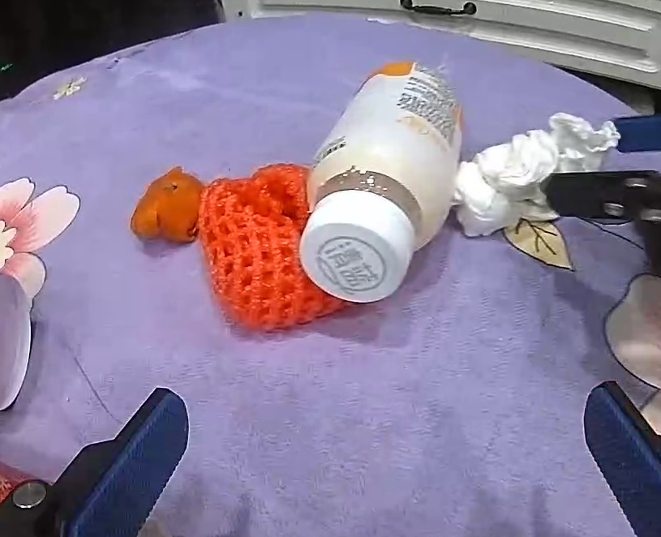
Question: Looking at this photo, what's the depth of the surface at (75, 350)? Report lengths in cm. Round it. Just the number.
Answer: 22

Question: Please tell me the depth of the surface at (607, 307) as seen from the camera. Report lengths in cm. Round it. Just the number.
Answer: 20

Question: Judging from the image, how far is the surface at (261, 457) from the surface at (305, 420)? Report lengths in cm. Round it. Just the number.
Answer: 2

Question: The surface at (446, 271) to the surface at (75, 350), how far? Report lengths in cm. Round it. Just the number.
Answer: 18

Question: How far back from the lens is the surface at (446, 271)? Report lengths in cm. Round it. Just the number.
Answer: 22

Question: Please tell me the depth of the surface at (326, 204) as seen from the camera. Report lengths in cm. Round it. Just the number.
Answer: 17

